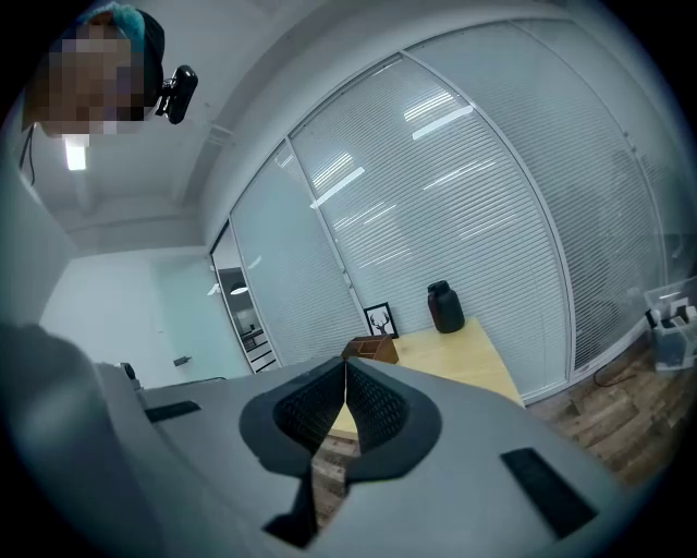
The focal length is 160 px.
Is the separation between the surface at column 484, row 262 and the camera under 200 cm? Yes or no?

Yes

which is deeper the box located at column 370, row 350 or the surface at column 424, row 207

The surface at column 424, row 207

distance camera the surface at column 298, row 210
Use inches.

43.7 in

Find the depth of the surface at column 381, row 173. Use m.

0.816 m

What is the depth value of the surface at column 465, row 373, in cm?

37.4 cm

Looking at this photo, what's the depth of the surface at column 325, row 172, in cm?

97.3 cm

